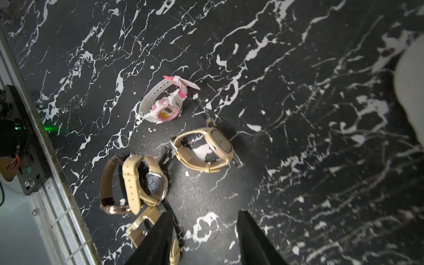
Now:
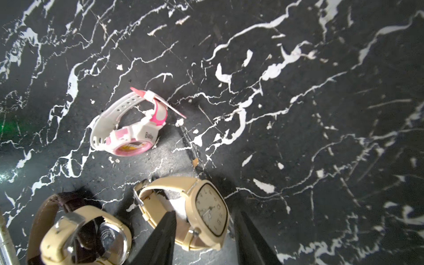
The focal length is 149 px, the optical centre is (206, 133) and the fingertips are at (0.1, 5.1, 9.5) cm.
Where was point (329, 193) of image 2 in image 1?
[295, 124]
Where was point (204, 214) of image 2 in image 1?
[217, 142]
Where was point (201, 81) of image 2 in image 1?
[207, 67]
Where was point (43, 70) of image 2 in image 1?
[98, 78]
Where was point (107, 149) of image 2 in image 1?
[152, 114]
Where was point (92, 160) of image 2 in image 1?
[136, 133]
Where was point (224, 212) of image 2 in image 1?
[229, 145]
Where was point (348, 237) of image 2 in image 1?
[310, 149]
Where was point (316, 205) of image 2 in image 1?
[288, 133]
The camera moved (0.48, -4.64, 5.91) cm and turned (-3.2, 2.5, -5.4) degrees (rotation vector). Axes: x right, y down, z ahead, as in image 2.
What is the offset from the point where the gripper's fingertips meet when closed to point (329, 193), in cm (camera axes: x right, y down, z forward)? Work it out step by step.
Same point in image 1: (295, 124)
Lens distortion: small
Corrected for the turn = (295, 124) rotated by (3.2, -2.5, 5.4) degrees = (288, 124)
Disparity in y = 124 - 193 = -69 px
Pixels from centre = 124 - 133 = -9 px
Depth = (focal length * move down - pixels from centre * move ahead) / disparity = (149 * (-4.64) - (-9) * 5.91) / (-69) = (-691.36 - (-53.19)) / (-69) = -638.17 / (-69) = 9.2 cm
Right of the camera: about 7.7 cm
Down from the camera: about 3.5 cm
Offset = (right, down, depth) - fingertips = (7.7, 3.5, 9.2) - (0.1, 5.1, 9.5) = (7.6, -1.6, -0.3) cm
Between the fingers? no
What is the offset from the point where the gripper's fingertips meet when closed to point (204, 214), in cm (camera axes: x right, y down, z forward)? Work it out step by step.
Same point in image 1: (217, 142)
Lens distortion: small
Corrected for the turn = (217, 142) rotated by (3.2, -2.5, 5.4) degrees = (210, 134)
Disparity in y = 134 - 214 = -80 px
Pixels from centre = 134 - 133 = 1 px
Depth = (focal length * move down - pixels from centre * move ahead) / disparity = (149 * (-4.64) - 1 * 5.91) / (-80) = (-691.36 - 5.91) / (-80) = -697.27 / (-80) = 8.7 cm
Right of the camera: about -0.1 cm
Down from the camera: about 4.4 cm
Offset = (right, down, depth) - fingertips = (-0.1, 4.4, 8.7) - (0.1, 5.1, 9.5) = (-0.2, -0.7, -0.8) cm
Between the fingers? yes
